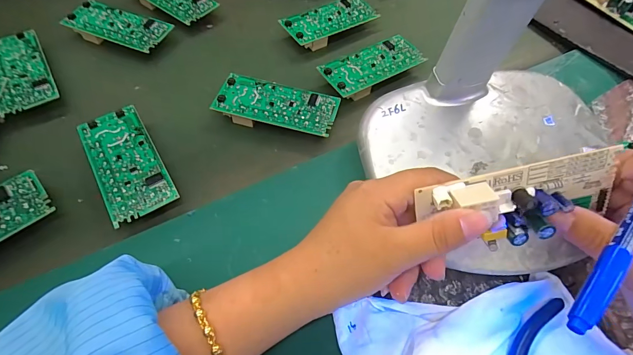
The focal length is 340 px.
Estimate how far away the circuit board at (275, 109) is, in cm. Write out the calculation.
Endpoints: (217, 94), (335, 120)
Real size ≈ 11.2 cm
Size in pixels = √((335 - 217)² + (120 - 94)²) = 121 px
Distance = focal length · real size / size in pixels = 340 · 11.2 / 121 = 31.5 cm
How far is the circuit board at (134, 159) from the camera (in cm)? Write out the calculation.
Endpoints: (100, 116), (147, 214)
Real size ≈ 8.8 cm
Size in pixels = √((147 - 100)² + (214 - 116)²) = 109 px
Distance = focal length · real size / size in pixels = 340 · 8.8 / 109 = 27.4 cm
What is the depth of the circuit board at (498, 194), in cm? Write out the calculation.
Endpoints: (415, 217), (615, 174)
Real size ≈ 11.0 cm
Size in pixels = √((615 - 415)² + (217 - 174)²) = 205 px
Distance = focal length · real size / size in pixels = 340 · 11.0 / 205 = 18.2 cm
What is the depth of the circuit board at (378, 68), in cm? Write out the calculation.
Endpoints: (330, 85), (419, 50)
Real size ≈ 9.8 cm
Size in pixels = √((419 - 330)² + (85 - 50)²) = 96 px
Distance = focal length · real size / size in pixels = 340 · 9.8 / 96 = 34.7 cm
